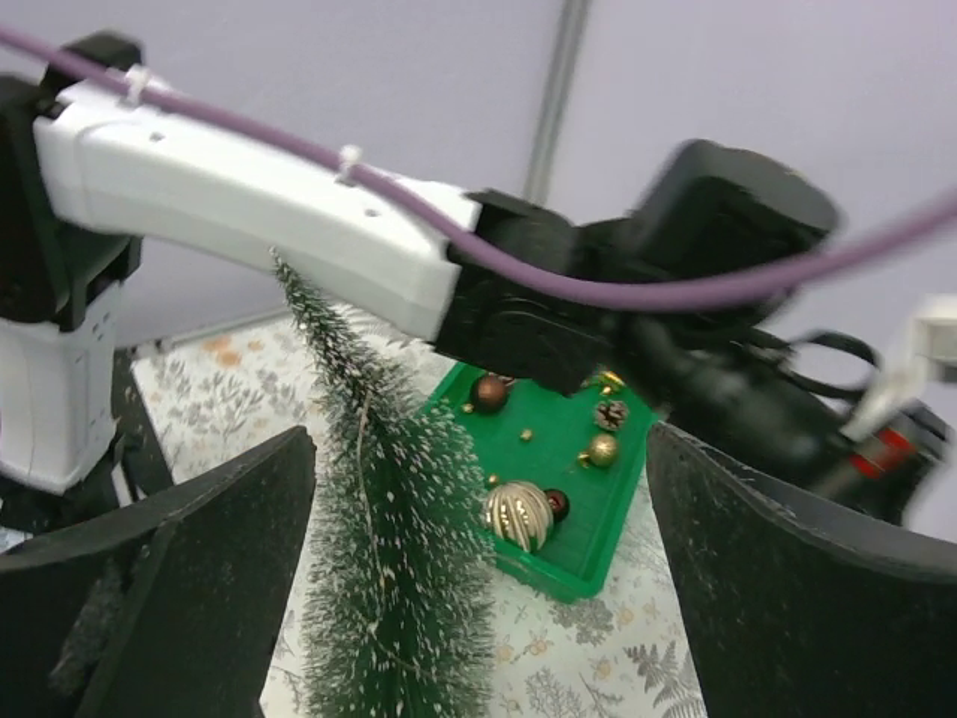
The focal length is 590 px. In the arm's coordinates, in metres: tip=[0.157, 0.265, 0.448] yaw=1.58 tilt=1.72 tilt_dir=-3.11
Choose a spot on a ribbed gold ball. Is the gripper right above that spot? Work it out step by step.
Ribbed gold ball: at (516, 513)
Where the gripper would land: below the image
Gap right in the image ≈ 0.073 m
Gap up in the image ≈ 0.228 m
Image right, in the arm's axes = (cos(yaw), sin(yaw)) = (cos(1.58), sin(1.58)) = (-0.009, 1.000)
Image up, in the arm's axes = (-sin(yaw), cos(yaw)) = (-1.000, -0.009)
Move = gap right * image right + gap up * image up = 0.073 * (-0.009, 1.000) + 0.228 * (-1.000, -0.009) = (-0.229, 0.071) m
Target = tip + move = (0.157, 0.265) + (-0.229, 0.071) = (-0.072, 0.336) m
Distance to move = sqrt((-0.229)^2 + 0.071^2) = 0.240 m
Lined up (within 0.02 m)? 0.240 >= 0.02, so no
